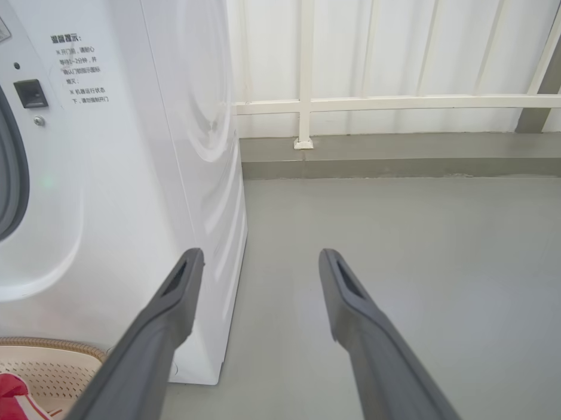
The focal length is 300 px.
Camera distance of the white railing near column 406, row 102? 113.8 cm.
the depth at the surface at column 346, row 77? 118.4 cm.
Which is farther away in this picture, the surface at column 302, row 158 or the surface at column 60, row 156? The surface at column 302, row 158.
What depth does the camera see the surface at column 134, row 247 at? 28.8 cm.
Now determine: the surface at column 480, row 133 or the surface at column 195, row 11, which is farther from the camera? The surface at column 480, row 133.
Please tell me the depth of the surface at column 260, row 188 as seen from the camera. 109.2 cm.
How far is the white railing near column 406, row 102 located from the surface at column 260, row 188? 61.4 cm.
